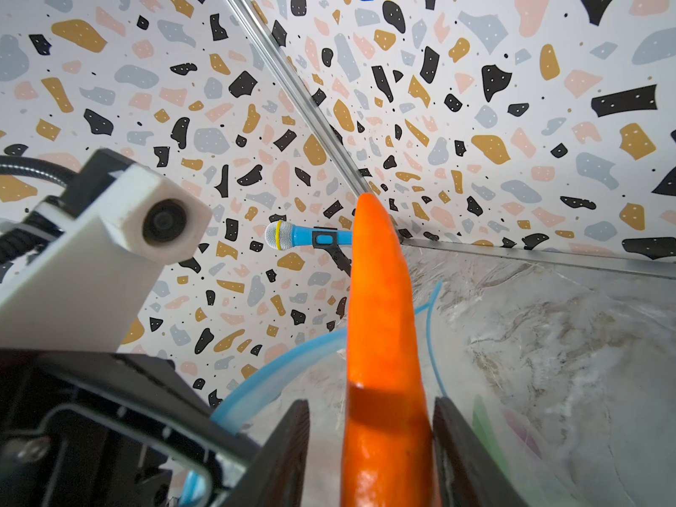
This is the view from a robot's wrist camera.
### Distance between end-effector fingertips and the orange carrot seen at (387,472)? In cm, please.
1.8 centimetres

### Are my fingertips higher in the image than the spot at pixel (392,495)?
yes

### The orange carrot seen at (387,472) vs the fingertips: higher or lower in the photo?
lower

